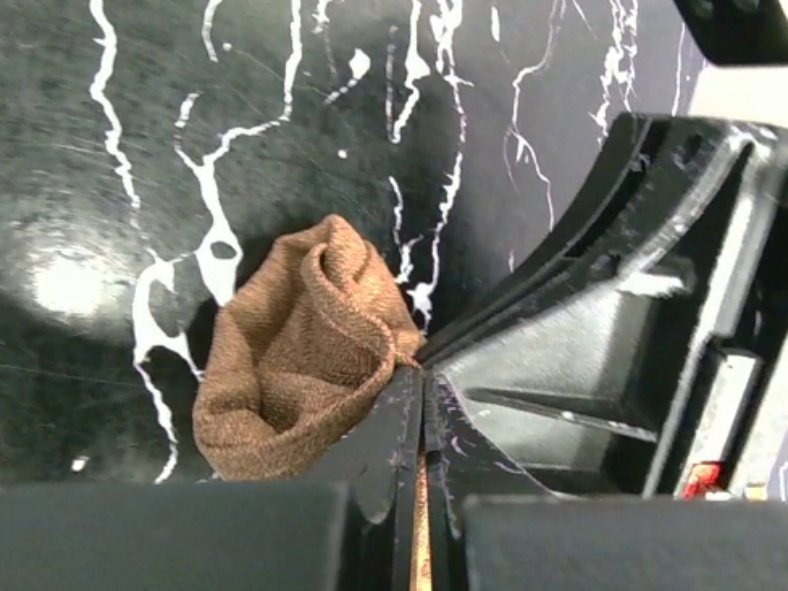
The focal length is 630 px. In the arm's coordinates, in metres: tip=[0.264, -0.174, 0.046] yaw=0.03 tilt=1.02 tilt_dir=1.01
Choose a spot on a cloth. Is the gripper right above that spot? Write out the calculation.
Cloth: pixel (312, 336)
Where the gripper would land: (427, 387)
Error right in the image ≈ -0.020 m
Error up in the image ≈ 0.012 m
Image right, in the arm's axes = (cos(yaw), sin(yaw)) = (cos(0.03), sin(0.03)) = (1.000, 0.030)
Image up, in the arm's axes = (-sin(yaw), cos(yaw)) = (-0.030, 1.000)
Move = error right × image right + error up × image up = -0.020 × (1.000, 0.030) + 0.012 × (-0.030, 1.000) = (-0.020, 0.011) m
New position = tip + move = (0.264, -0.174) + (-0.020, 0.011) = (0.244, -0.163) m
Length of the move = √((-0.020)² + 0.011²) = 0.023 m
Lined up (within 0.02 m)? 0.023 ≥ 0.02, so no
